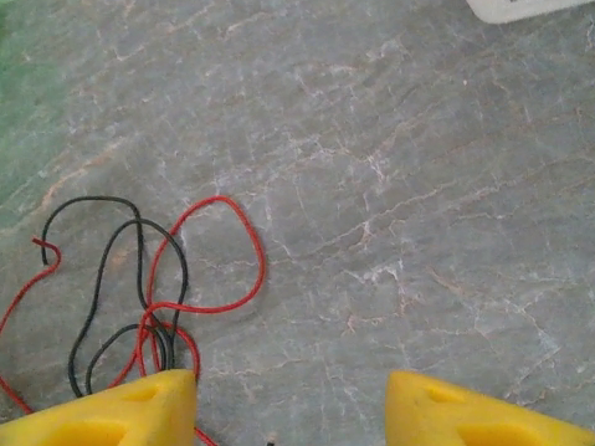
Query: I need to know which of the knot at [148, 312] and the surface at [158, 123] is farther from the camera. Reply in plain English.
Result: In terms of distance to the camera, between the knot at [148, 312] and the surface at [158, 123] the larger belongs to the surface at [158, 123].
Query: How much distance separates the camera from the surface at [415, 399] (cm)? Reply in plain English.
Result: In camera coordinates, the surface at [415, 399] has a depth of 7.8 cm.
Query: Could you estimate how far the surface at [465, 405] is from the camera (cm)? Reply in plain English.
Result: Along the camera's viewing axis, the surface at [465, 405] is 7.6 cm out.
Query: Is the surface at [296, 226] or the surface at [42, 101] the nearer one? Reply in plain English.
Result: Of the two, the surface at [296, 226] and the surface at [42, 101], the one nearest the camera is the surface at [296, 226].
